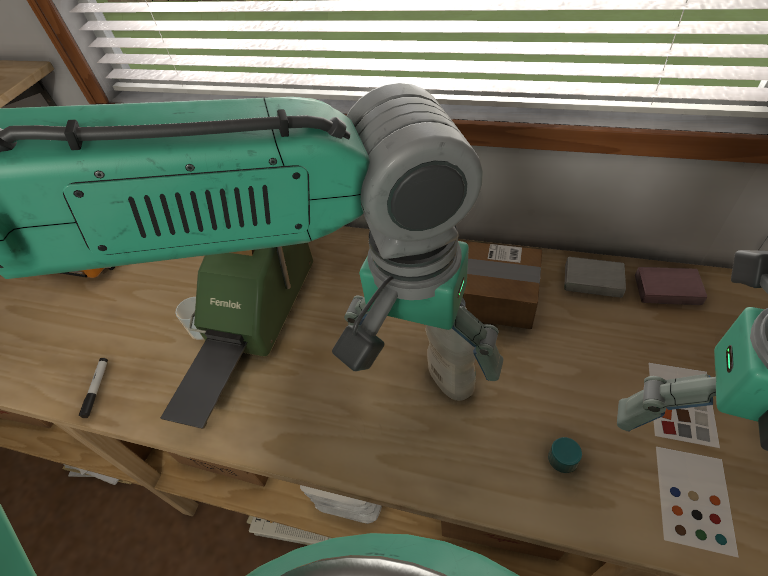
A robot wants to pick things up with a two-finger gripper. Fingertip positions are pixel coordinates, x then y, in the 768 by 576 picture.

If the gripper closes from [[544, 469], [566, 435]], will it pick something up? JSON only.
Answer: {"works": true}

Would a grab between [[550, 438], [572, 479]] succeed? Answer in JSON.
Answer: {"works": true}

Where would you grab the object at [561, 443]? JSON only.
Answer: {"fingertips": [[544, 446], [583, 468]]}

